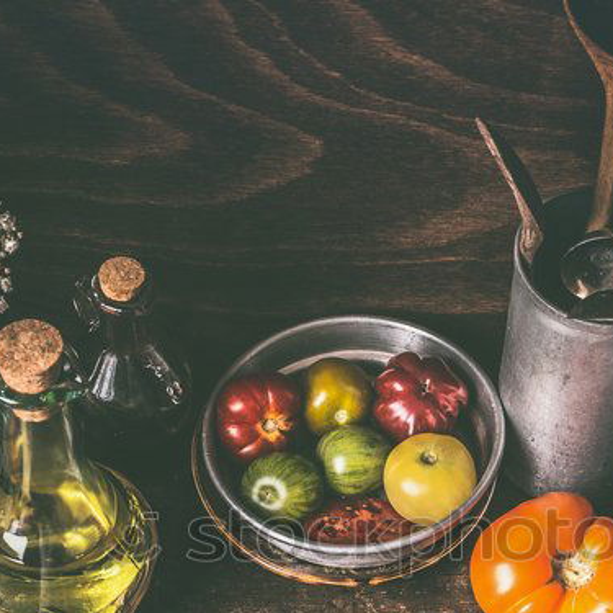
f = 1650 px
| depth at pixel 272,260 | 86.4 cm |
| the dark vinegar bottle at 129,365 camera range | 82.4 cm |
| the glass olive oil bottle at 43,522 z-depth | 76.7 cm |
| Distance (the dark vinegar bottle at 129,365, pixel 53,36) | 16.0 cm |
